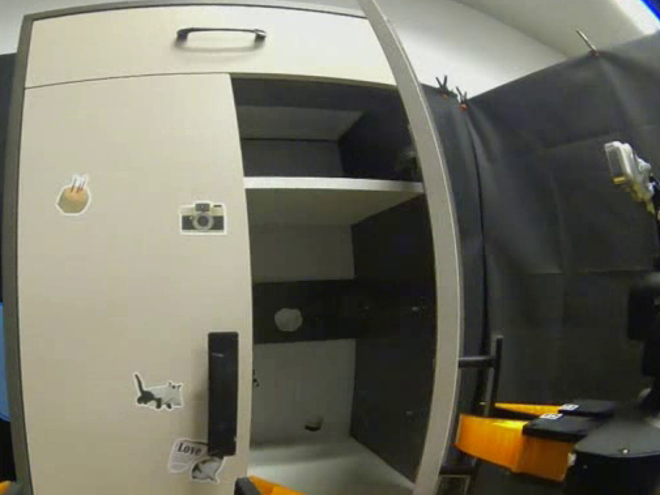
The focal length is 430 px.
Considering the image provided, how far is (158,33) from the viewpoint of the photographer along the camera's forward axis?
468 mm

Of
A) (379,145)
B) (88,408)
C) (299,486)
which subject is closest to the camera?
(88,408)

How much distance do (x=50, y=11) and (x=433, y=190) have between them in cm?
58.5

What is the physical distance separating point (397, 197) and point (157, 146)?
335 mm

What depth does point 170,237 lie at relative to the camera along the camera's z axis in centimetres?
42.3

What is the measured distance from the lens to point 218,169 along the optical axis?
45.7cm

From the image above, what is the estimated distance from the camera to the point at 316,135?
0.782m

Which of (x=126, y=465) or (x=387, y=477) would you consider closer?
(x=126, y=465)

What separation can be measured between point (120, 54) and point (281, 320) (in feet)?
1.927

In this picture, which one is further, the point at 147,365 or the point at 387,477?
the point at 387,477

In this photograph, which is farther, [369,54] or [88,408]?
[369,54]

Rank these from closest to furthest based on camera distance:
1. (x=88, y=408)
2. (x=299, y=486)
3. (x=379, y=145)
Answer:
(x=88, y=408)
(x=299, y=486)
(x=379, y=145)

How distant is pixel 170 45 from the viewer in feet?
1.541

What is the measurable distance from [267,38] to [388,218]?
1.156 ft

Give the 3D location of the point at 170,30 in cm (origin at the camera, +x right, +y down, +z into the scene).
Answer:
(-17.3, -34.1, 47.5)

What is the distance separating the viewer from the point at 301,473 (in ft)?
1.908

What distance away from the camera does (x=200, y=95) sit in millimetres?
468

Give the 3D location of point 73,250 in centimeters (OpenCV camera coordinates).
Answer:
(-26.7, -0.1, 38.1)

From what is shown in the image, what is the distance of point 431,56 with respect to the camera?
4.338 ft

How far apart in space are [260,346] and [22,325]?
48.4cm

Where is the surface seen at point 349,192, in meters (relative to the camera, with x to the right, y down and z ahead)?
(0.030, -0.081, 0.564)

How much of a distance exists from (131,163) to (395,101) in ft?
1.299

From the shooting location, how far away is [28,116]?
383mm
